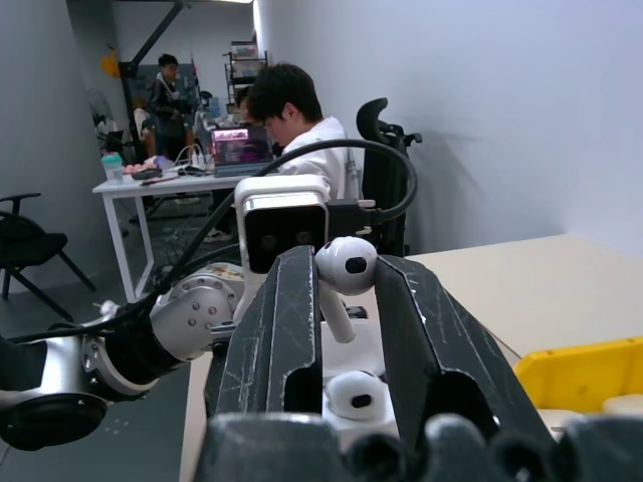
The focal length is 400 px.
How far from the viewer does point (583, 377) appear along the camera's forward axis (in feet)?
1.165

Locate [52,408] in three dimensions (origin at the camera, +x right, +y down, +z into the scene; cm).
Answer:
(-17.7, 11.2, 26.3)

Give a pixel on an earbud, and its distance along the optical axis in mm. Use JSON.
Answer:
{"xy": [348, 270], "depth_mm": 99}

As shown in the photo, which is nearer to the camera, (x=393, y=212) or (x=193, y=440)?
(x=393, y=212)

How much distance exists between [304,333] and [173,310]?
0.231m

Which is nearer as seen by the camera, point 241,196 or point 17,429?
point 241,196

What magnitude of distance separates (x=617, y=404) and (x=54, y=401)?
1.525 ft

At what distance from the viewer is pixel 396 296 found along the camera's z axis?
0.079 meters

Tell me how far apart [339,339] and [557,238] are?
2.826 feet

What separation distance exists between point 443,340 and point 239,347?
0.108 feet

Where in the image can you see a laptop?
(239, 146)

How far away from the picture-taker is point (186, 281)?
267 millimetres

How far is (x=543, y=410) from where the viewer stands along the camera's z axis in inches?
13.66

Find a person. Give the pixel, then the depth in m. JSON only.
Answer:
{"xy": [290, 126], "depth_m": 1.194}

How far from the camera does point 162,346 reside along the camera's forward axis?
0.916ft

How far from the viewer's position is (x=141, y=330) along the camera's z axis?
27.8 centimetres

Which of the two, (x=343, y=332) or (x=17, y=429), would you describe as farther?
(x=17, y=429)

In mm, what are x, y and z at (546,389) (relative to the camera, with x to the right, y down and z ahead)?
(205, 133, 351)

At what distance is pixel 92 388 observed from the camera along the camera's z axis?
0.279m

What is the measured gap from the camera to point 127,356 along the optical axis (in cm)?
28.0
